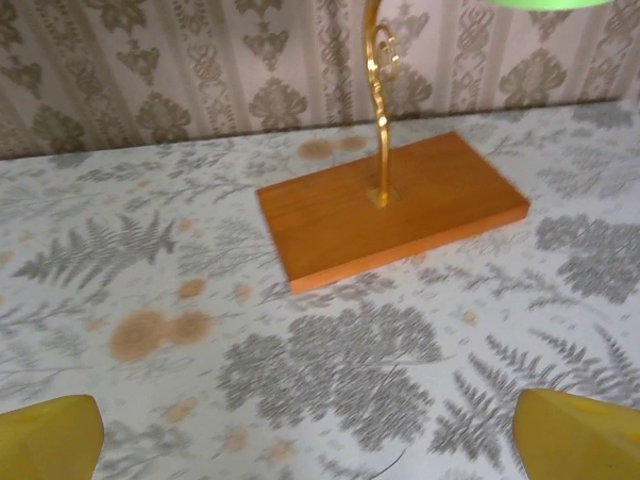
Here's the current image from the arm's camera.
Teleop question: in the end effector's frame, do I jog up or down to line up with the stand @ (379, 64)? Up
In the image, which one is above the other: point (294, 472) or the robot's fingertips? The robot's fingertips
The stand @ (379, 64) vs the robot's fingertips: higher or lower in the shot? Higher
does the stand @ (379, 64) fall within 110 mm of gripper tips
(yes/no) No
